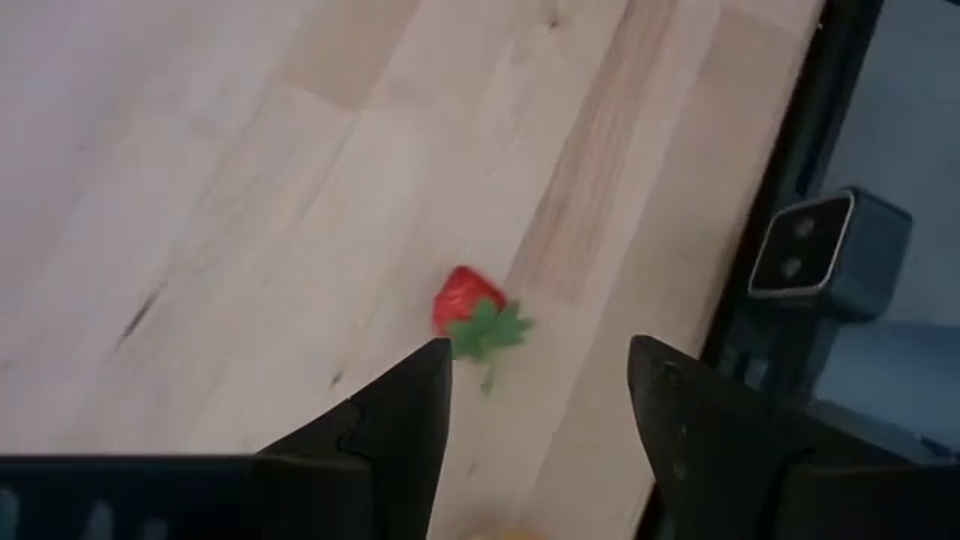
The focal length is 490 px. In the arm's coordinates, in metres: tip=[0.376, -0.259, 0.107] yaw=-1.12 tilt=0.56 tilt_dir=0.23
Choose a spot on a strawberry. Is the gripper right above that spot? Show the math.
Strawberry: at (467, 305)
Where the gripper would land: (481, 366)
Offset right in the picture ≈ -0.008 m
Offset up in the picture ≈ 0.022 m
Picture right, in the arm's axes = (cos(yaw), sin(yaw)) = (cos(-1.12), sin(-1.12)) = (0.436, -0.900)
Picture up, in the arm's axes = (-sin(yaw), cos(yaw)) = (0.900, 0.436)
Move = offset right × picture right + offset up × picture up = -0.008 × (0.436, -0.900) + 0.022 × (0.900, 0.436) = (0.016, 0.017) m
Target = tip + move = (0.376, -0.259) + (0.016, 0.017) = (0.392, -0.242) m
Length of the move = √(0.016² + 0.017²) = 0.023 m
Lined up (within 0.02 m)? 0.023 ≥ 0.02, so no
